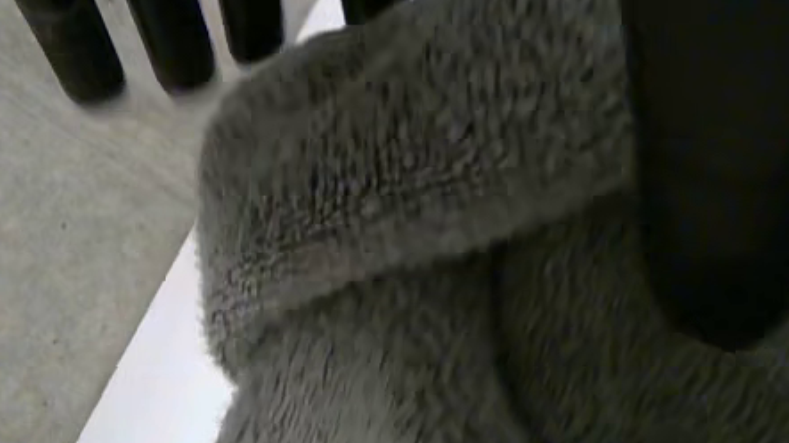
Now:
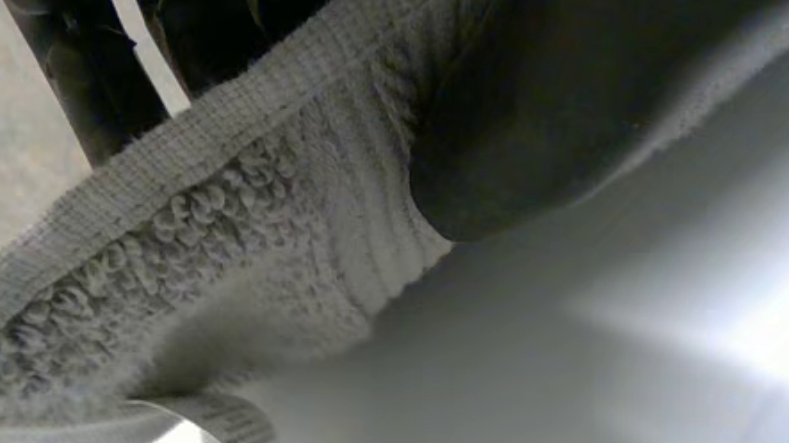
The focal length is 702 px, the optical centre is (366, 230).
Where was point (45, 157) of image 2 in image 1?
out of view
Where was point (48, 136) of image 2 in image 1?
out of view
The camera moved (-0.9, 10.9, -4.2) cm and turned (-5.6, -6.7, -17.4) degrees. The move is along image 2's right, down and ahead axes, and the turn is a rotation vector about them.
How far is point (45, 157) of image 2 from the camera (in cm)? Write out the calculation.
Match in image 1: out of view, so can't triangulate
Estimated depth ~ 55.5 cm
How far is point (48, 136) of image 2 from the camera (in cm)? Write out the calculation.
Match in image 1: out of view, so can't triangulate
Estimated depth ~ 55.3 cm
